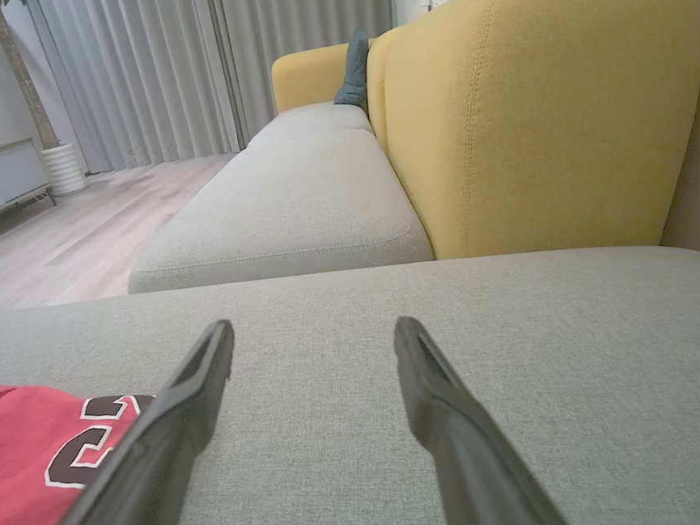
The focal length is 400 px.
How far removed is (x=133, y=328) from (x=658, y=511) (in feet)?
1.540

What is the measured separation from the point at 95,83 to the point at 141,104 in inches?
17.56

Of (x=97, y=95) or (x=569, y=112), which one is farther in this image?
(x=97, y=95)

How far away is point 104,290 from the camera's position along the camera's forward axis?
140.6cm

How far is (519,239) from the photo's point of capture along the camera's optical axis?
612mm

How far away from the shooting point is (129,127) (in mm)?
3696

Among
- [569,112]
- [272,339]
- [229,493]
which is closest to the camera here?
[229,493]

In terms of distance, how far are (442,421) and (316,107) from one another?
2732mm

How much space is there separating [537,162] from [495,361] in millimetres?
346

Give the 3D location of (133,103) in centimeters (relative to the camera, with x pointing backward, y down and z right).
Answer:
(-360.6, -147.8, -200.3)

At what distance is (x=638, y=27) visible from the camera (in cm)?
50.3

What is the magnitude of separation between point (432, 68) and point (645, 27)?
0.278m

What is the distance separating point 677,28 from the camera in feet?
1.658

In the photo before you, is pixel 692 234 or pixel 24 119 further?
pixel 24 119

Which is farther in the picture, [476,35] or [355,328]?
[476,35]

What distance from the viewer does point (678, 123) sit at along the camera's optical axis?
0.549m

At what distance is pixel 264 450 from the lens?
0.260 metres

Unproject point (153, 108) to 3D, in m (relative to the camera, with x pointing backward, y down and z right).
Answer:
(-3.634, -1.426, -1.820)

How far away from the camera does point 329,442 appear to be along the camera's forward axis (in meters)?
0.261

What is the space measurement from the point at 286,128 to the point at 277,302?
1662 mm

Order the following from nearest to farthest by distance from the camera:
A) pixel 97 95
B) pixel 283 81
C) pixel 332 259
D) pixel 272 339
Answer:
pixel 272 339 < pixel 332 259 < pixel 283 81 < pixel 97 95

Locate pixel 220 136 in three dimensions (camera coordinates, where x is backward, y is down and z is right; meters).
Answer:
(-3.767, -1.190, -1.226)

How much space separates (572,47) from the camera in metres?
0.509
